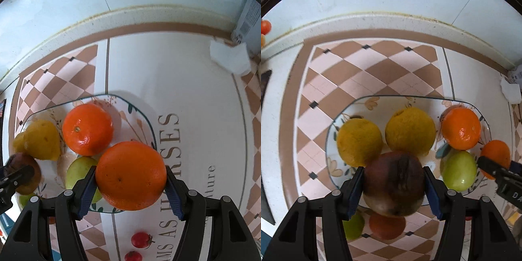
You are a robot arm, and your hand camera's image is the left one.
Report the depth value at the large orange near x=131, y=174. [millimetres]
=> Maybe 83 mm.
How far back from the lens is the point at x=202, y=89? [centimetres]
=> 15.9 cm.
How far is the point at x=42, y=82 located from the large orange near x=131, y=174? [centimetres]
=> roughly 29.2 cm
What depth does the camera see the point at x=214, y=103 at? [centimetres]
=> About 15.4 cm from the camera.
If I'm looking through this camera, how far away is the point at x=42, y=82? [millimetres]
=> It's 224 mm away.
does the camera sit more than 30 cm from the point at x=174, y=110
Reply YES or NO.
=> NO
